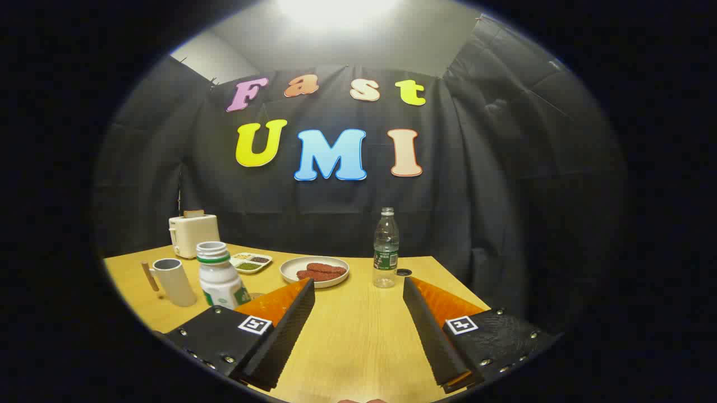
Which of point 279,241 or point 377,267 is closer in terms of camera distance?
point 377,267

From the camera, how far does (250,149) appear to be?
85.2cm

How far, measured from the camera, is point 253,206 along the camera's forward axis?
2.722 feet

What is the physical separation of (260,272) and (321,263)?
200 mm

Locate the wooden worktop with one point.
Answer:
[358, 336]

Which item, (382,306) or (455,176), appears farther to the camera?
(455,176)

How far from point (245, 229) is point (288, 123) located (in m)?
0.68

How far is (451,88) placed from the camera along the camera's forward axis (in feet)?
2.94

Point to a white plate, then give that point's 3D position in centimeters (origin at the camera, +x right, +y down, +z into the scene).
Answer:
(291, 270), at (-19.9, 23.1, 48.1)

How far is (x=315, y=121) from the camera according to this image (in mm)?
868

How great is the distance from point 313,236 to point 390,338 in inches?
26.70

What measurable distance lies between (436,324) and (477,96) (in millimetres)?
1271

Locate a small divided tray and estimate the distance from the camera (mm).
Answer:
[251,262], 490 mm

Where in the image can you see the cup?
(174, 281)

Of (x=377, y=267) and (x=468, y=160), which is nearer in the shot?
(x=377, y=267)

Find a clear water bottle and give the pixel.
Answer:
(385, 248)

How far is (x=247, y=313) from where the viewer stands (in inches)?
2.80

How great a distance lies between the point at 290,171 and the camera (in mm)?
847

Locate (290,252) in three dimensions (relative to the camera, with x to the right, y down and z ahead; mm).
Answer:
(-333, 281, 819)

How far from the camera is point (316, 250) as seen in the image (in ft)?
2.71

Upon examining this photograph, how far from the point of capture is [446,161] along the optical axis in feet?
2.79

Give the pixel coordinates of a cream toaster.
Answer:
(193, 233)

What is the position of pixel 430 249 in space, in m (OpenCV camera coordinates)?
(0.361, 0.271, 0.841)
